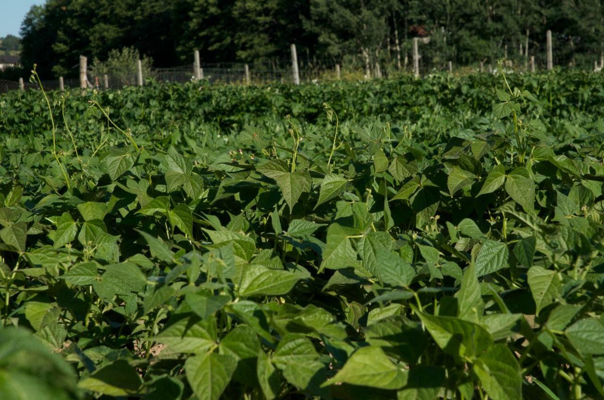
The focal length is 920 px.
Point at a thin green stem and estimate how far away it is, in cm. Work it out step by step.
Position in the image: (54, 127)
Endpoints: (35, 64), (68, 188)
Size in pixels = √((68 − 35)² + (188 − 64)²) = 128 px
Real size ≈ 32.0 cm
Distance from the camera = focal length × real size / size in pixels = 920 × 32.0 / 128 = 230.0 cm
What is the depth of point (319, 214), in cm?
209.9
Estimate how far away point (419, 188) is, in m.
2.083
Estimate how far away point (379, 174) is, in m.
2.107
